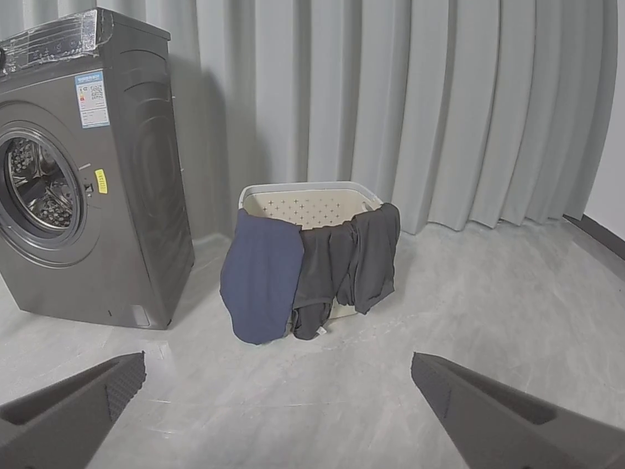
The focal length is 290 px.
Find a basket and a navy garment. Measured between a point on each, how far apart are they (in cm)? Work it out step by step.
Basket: pixel (309, 204), depth ≈ 92.1 cm
Navy garment: pixel (261, 270), depth ≈ 67.1 cm
Difference across the image ≈ 21.7 cm
Depth difference = 92.1 - 67.1 = 25.0 cm
Straight-line distance = sqrt(difference across the image^2 + depth difference^2) = sqrt(21.7^2 + 25.0^2) = 33.1 cm
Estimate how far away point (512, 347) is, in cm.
65.2
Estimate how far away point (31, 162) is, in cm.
85.5
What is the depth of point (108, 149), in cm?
54.9
